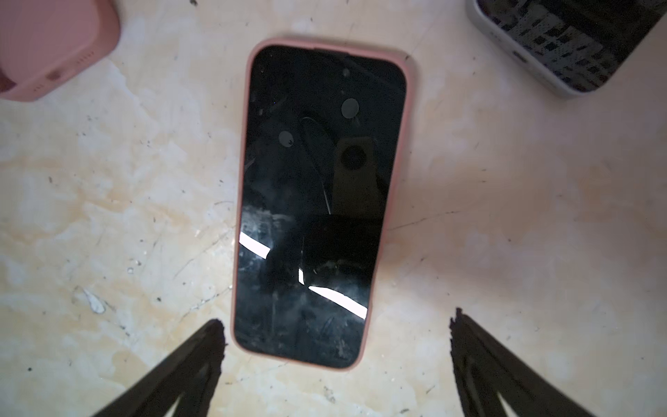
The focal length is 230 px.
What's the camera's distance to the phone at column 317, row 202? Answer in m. approx. 0.116m
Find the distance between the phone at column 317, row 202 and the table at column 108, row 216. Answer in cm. approx. 12.0cm
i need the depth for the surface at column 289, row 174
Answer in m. approx. 0.114m
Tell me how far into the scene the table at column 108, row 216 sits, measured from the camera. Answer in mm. approx. 131mm
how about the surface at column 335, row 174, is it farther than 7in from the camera no
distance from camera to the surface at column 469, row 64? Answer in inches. approx. 4.3in
